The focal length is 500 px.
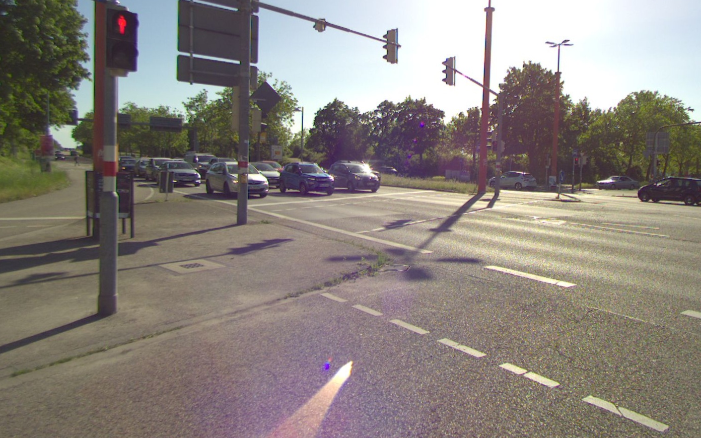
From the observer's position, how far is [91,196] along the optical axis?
10189 mm

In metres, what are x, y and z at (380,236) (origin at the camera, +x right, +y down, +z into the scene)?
(0.68, 0.36, 10.94)

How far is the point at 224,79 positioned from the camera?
12879 mm

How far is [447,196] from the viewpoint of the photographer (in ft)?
77.4

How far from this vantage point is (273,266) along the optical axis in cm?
760

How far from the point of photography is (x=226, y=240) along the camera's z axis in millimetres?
9951

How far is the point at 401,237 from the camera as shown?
35.4ft

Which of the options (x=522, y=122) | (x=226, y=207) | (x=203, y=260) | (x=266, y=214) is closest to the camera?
(x=203, y=260)

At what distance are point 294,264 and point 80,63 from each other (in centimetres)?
3169

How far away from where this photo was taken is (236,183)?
2120 cm

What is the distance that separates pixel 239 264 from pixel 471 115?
2274 inches

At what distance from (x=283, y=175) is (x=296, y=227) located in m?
13.8

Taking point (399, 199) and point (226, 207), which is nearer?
point (226, 207)

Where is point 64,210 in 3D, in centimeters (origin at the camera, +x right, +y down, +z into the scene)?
(-828, -26, 1536)

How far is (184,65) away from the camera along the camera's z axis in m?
12.3

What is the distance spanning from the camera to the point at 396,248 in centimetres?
937

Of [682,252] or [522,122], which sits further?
[522,122]

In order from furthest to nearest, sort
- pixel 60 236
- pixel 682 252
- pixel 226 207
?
pixel 226 207 > pixel 60 236 > pixel 682 252

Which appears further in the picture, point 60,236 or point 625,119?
point 625,119

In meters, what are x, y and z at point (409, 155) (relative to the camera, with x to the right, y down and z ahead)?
(9.38, -9.66, 78.39)

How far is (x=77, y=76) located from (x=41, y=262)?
28309mm

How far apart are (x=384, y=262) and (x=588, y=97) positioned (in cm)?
7085

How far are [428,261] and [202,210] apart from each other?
917 centimetres
